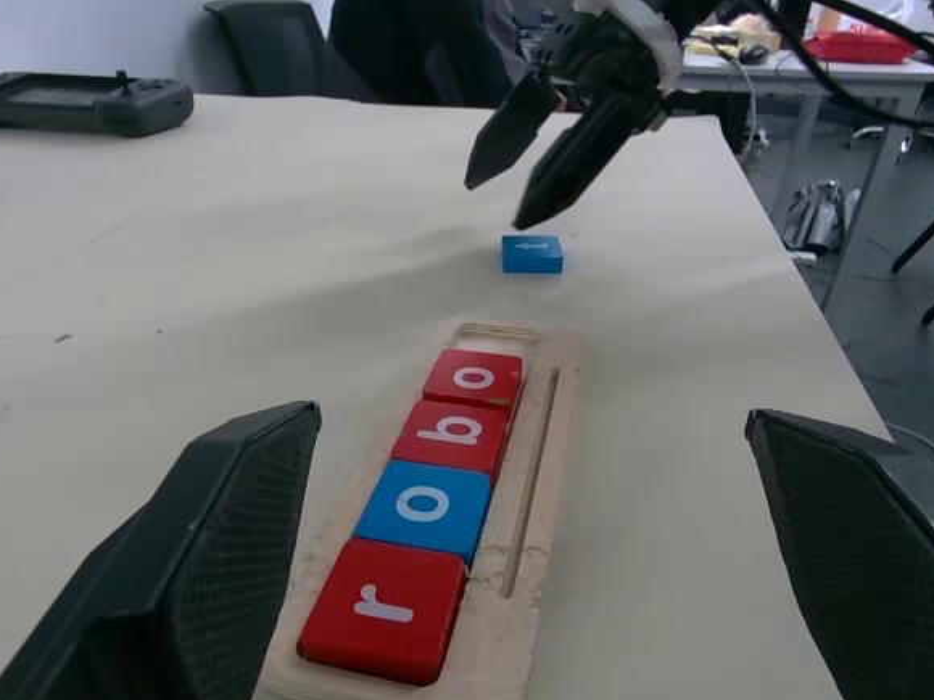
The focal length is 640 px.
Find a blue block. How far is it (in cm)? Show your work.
Location: (422, 506)
Endpoints: (372, 493), (483, 520)
Size in pixels = √((483 − 372)² + (520 − 493)²) = 114 px
Physical size ≈ 3.1 cm
Depth = focal length × physical size / size in pixels = 640 × 3.1 / 114 = 17.4 cm
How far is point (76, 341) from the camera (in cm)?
25.6
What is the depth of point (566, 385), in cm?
22.4
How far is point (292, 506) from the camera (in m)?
0.091
